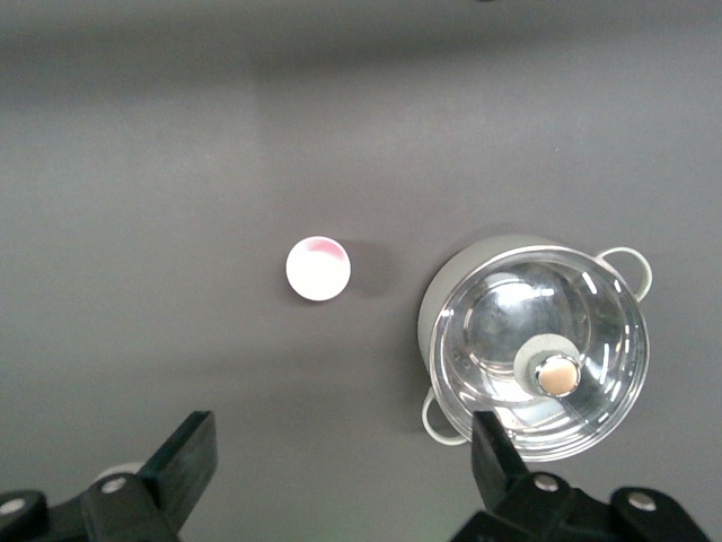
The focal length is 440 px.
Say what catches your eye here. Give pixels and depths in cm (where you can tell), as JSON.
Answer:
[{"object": "glass lid", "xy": [540, 360]}, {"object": "grey pot", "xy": [452, 288], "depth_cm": 47.4}, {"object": "pink cup", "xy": [319, 269], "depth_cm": 58.5}]

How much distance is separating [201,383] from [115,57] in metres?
0.459

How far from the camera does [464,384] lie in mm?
527

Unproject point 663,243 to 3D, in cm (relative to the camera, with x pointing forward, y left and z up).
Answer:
(58.4, -40.5, 4.0)

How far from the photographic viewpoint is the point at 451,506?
65.1cm

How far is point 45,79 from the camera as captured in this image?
577 mm

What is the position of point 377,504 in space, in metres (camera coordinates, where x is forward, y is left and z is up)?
(0.654, -0.020, -0.349)

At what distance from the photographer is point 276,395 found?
0.633 m

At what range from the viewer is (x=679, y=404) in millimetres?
615

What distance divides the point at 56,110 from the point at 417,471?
0.715 metres

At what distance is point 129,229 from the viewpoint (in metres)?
0.603

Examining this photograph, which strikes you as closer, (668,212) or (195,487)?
(195,487)

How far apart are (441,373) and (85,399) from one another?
529 millimetres

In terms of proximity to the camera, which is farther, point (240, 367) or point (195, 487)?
point (240, 367)

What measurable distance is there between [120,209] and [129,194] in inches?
0.96

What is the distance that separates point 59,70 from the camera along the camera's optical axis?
575mm

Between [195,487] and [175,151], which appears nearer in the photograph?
[195,487]

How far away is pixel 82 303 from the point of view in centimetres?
62.1
